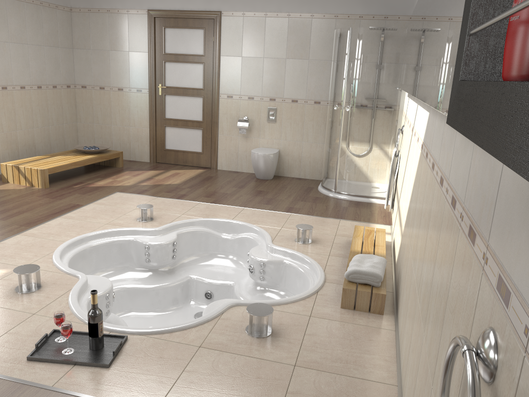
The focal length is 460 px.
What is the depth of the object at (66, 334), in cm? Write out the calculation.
Edge pixels: (65, 321), (68, 354)
Actual size: about 16.3 cm
Apparent size = sqrt((68 - 65)^2 + (354 - 321)^2) = 33 px
Depth = focal length * actual size / apparent size = 460 * 16.3 / 33 = 227.2 cm
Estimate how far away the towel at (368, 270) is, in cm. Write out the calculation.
Edge pixels: (348, 265), (384, 272)
Actual size: about 24.0 cm
Apparent size = sqrt((384 - 348)^2 + (272 - 265)^2) = 37 px
Depth = focal length * actual size / apparent size = 460 * 24.0 / 37 = 298.4 cm
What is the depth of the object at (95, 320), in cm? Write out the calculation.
Edge pixels: (93, 289), (96, 350)
Actual size: about 30.2 cm
Apparent size = sqrt((96 - 93)^2 + (350 - 289)^2) = 61 px
Depth = focal length * actual size / apparent size = 460 * 30.2 / 61 = 227.7 cm
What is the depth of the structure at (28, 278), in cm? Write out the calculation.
Edge pixels: (26, 264), (26, 293)
Actual size: about 18.0 cm
Apparent size = 293 - 264 = 29 px
Depth = focal length * actual size / apparent size = 460 * 18.0 / 29 = 285.5 cm
